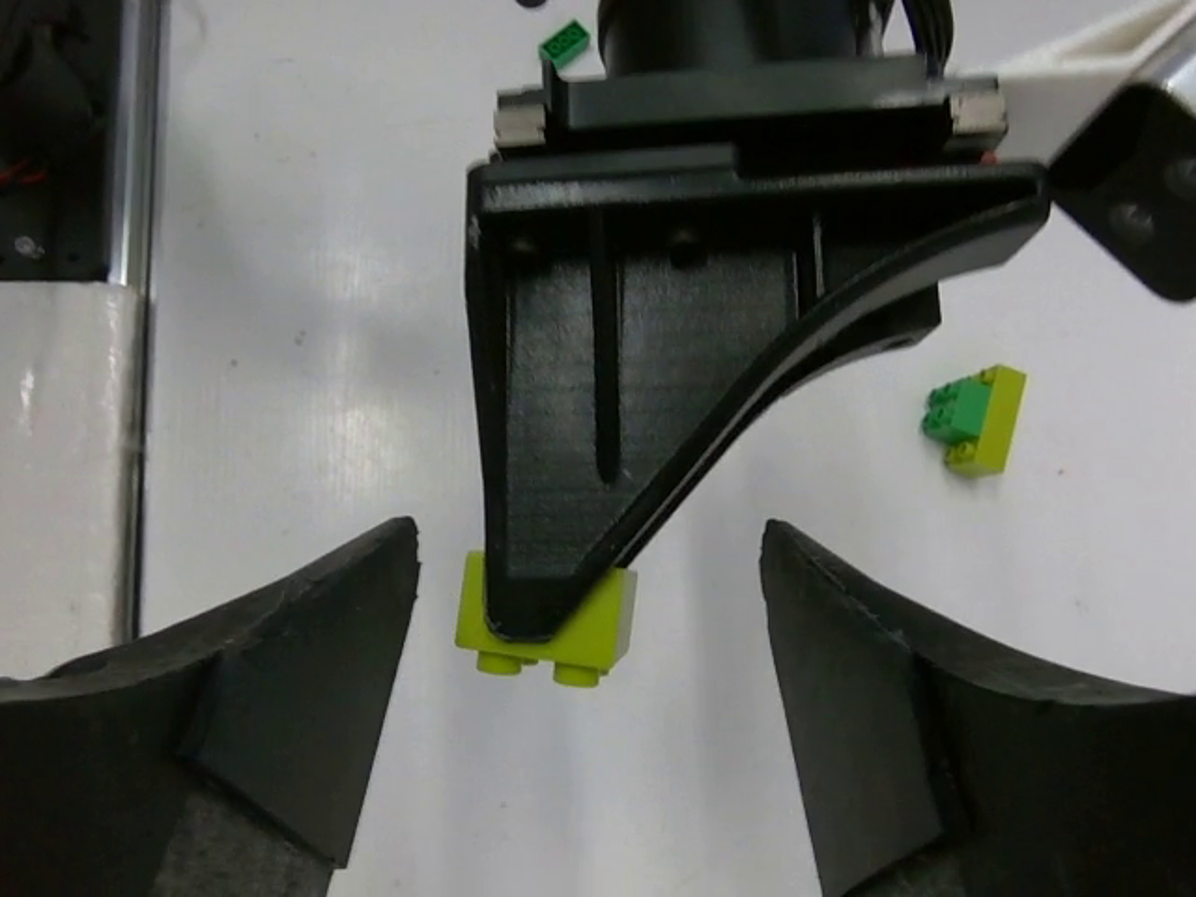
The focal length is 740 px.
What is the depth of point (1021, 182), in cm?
12.0
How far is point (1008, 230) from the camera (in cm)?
12.2
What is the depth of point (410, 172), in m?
0.456
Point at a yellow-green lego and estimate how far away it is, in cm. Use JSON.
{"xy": [982, 456], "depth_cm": 42.5}
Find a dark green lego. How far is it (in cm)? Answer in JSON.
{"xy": [567, 45], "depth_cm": 47.1}
